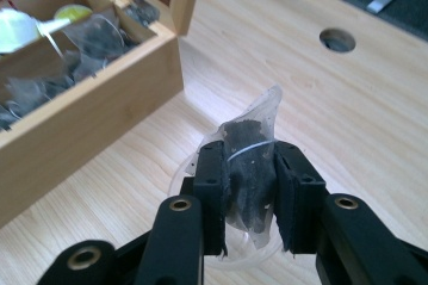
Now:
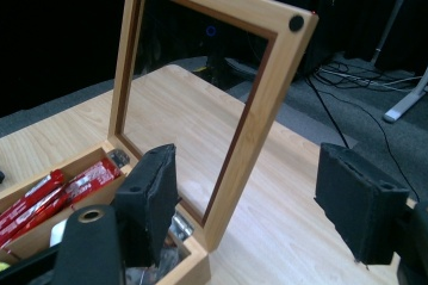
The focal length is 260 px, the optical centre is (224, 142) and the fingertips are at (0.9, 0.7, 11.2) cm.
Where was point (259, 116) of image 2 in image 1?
out of view
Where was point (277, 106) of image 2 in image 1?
out of view
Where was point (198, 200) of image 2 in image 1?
out of view
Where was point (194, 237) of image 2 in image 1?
[160, 22]
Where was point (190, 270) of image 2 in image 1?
[156, 48]
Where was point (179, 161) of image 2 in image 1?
out of view
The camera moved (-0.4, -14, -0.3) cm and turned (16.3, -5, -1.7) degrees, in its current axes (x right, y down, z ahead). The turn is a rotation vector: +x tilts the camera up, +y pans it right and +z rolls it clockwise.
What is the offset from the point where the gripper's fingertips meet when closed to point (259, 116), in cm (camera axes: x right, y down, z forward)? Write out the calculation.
Same point in image 1: out of view, so can't triangulate
Depth by eye ≈ 19.9 cm
Right of the camera = (x − centre x) × depth / focal length = (259 − 224) × 19.9 / 260 = 2.7 cm
Down from the camera = (y − centre y) × depth / focal length = (116 − 142) × 19.9 / 260 = -2.0 cm
Offset = (right, down, depth) − fingertips = (2.7, -2.0, 19.9) − (0.9, 0.7, 11.2) = (1.8, -2.7, 8.7) cm
Between the fingers? no
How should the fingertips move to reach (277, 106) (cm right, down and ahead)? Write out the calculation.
Same point in image 1: out of view, so can't triangulate
Depth by eye ≈ 19.2 cm
Right of the camera = (x − centre x) × depth / focal length = (277 − 224) × 19.2 / 260 = 3.9 cm
Down from the camera = (y − centre y) × depth / focal length = (106 − 142) × 19.2 / 260 = -2.7 cm
Offset = (right, down, depth) − fingertips = (3.9, -2.7, 19.2) − (0.9, 0.7, 11.2) = (3.0, -3.4, 8.0) cm
Between the fingers? no
